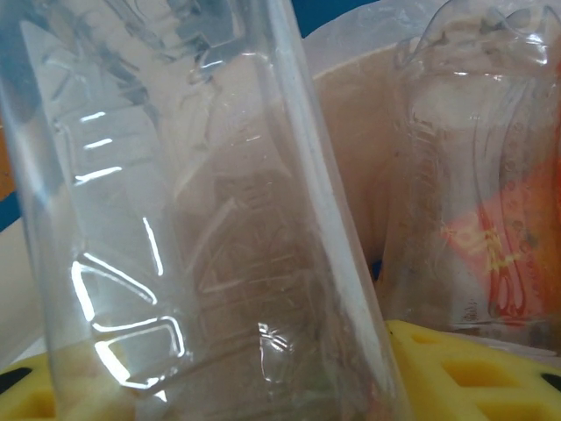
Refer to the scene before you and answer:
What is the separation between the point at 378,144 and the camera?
0.204m

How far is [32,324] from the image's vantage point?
0.506 metres

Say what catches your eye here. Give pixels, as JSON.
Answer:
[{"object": "orange label", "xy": [491, 238]}]

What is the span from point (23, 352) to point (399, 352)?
0.585 meters

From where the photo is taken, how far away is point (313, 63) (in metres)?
0.164

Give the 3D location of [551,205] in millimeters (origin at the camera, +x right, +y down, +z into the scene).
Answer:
(117, -2, 146)

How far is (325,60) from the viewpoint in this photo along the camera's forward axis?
0.164 metres

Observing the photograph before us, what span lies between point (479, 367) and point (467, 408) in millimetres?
19

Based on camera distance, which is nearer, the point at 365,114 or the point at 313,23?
the point at 365,114

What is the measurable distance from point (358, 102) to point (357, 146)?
0.029 meters

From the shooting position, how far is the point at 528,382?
60 millimetres

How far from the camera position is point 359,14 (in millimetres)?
165

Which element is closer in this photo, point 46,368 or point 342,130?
point 46,368

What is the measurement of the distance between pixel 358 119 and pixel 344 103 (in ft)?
0.050

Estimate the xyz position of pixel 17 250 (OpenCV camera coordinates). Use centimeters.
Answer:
(-34.0, 5.2, 44.5)

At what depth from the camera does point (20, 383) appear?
0.196ft

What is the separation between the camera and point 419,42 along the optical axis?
0.531 ft

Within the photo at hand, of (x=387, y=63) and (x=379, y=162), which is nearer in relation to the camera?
(x=387, y=63)
